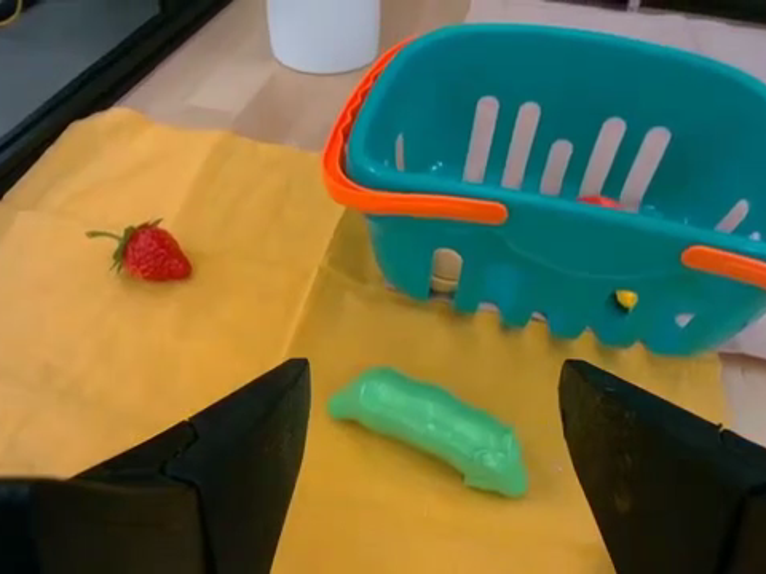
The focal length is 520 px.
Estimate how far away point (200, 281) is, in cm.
28.4
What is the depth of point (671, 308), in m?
0.217
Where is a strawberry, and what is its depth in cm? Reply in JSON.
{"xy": [152, 252], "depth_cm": 27.2}
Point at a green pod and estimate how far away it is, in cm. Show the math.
Position in the image: (430, 429)
Opposite edges: (348, 383), (525, 471)
Size in the image = sqrt((525 - 348)**2 + (471 - 383)**2) = 198 px
Actual size ~ 8.2 cm
Depth = focal length * actual size / size in the image = 520 * 8.2 / 198 = 21.5 cm
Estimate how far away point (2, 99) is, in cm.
181.8
